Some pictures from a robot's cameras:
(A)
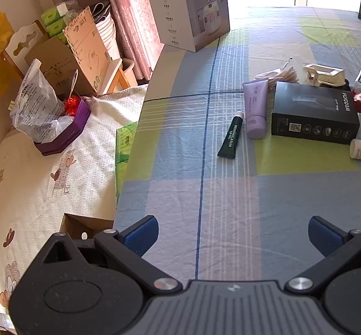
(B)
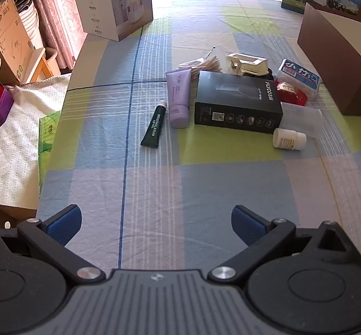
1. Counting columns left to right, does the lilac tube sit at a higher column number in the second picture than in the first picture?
No.
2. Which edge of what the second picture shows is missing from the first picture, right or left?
Right.
